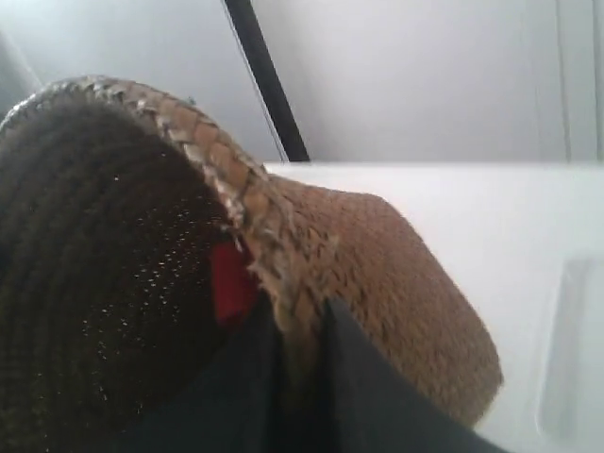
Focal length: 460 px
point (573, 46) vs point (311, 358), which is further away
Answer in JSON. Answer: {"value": "point (573, 46)"}
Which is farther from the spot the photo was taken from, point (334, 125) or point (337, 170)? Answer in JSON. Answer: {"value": "point (334, 125)"}
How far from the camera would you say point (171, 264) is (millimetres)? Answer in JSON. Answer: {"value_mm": 206}
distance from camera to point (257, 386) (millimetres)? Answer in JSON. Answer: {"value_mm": 78}
